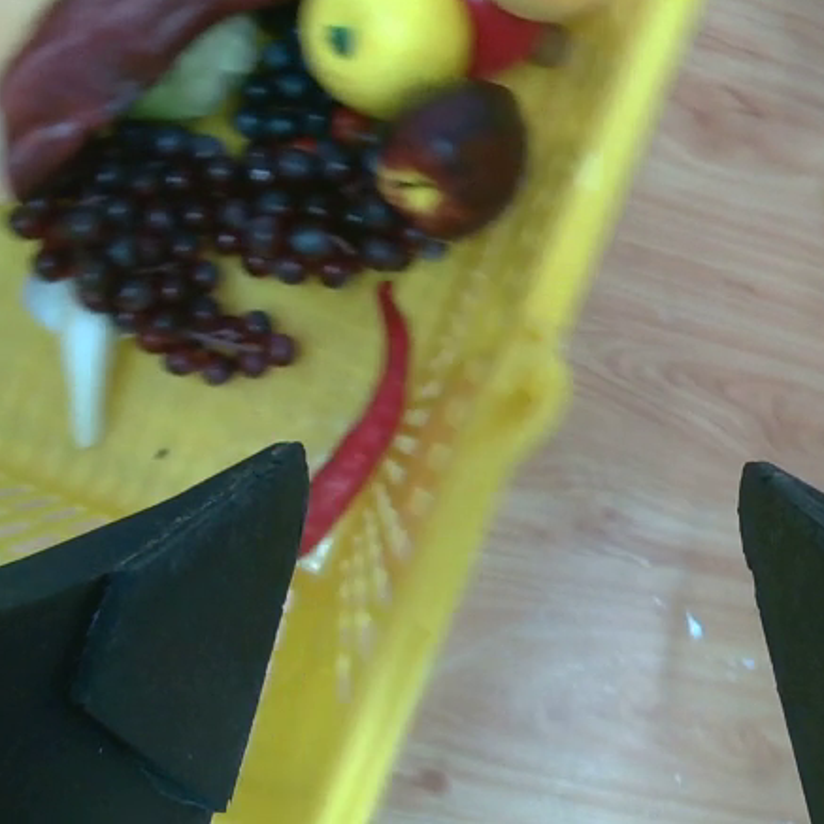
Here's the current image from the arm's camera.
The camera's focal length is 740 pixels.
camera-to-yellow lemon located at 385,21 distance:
344 mm
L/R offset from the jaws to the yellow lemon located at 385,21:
70 mm to the left
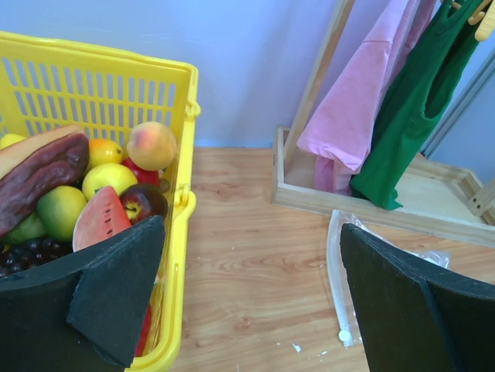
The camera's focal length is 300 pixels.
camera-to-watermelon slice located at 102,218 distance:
378 mm
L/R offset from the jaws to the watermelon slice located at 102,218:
191 mm to the left
